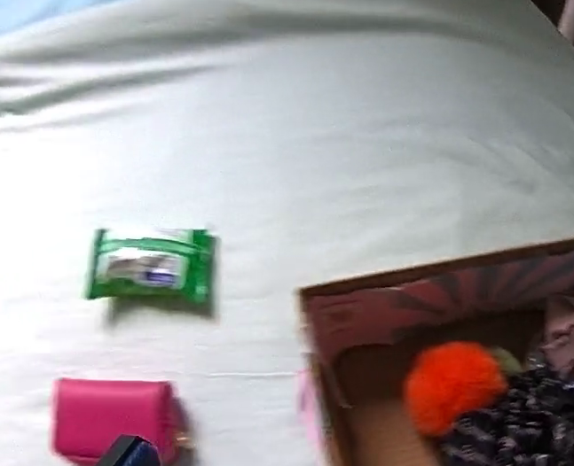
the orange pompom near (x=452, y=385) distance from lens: 0.339 metres.
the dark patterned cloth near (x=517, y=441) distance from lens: 0.309 metres.
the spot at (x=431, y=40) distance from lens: 0.623 metres.
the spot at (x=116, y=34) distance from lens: 0.626 metres.
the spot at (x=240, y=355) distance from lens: 0.430 metres.
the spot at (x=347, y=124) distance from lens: 0.557 metres.
